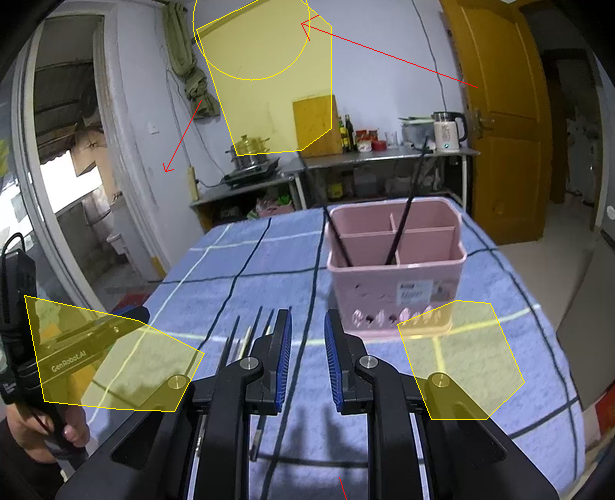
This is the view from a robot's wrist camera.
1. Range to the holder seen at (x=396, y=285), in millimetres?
226
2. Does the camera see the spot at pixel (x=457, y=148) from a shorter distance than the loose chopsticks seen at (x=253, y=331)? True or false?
false
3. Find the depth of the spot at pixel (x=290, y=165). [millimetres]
1438
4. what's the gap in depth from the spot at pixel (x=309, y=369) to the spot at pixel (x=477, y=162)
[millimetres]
825
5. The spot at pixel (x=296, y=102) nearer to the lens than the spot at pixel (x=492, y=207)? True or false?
false
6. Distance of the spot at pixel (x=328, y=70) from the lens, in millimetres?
1252
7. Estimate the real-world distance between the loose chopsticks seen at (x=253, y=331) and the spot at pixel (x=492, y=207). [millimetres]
1662
